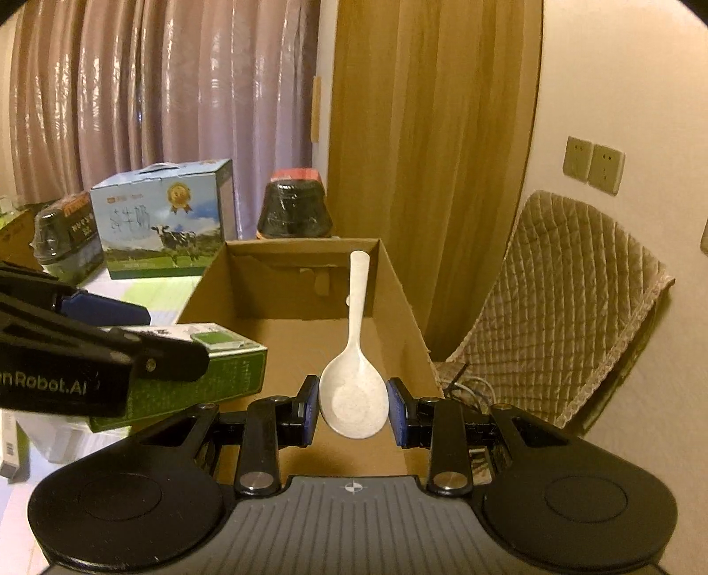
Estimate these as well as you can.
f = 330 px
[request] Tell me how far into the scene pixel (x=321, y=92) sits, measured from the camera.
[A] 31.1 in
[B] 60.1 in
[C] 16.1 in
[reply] A
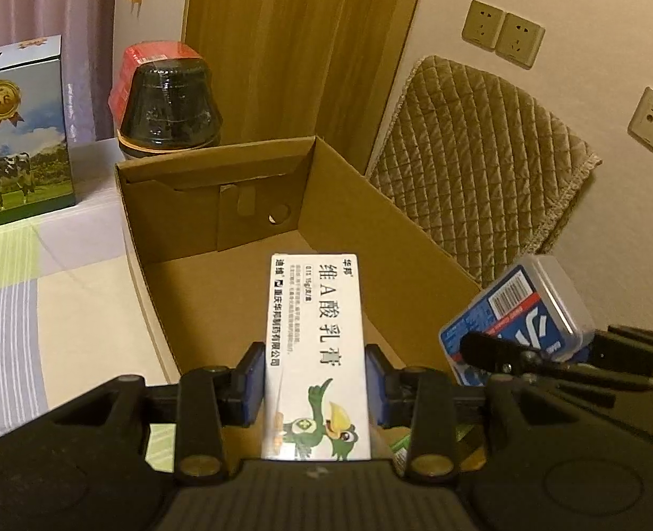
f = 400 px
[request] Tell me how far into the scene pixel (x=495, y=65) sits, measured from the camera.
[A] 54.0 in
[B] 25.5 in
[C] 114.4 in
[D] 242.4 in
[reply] B
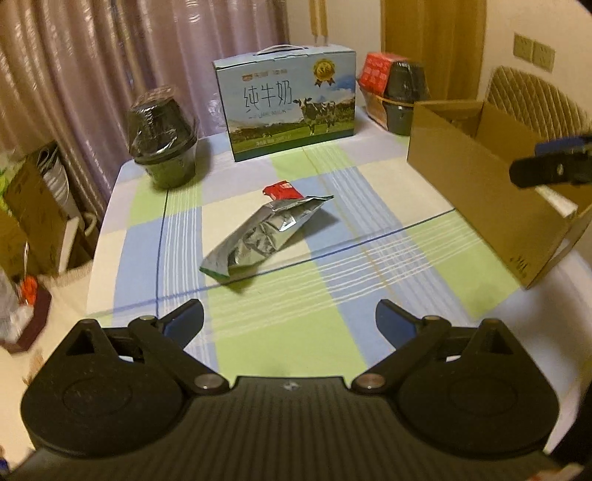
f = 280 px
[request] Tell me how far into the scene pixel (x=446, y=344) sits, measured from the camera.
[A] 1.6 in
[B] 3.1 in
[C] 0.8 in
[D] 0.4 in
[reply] B
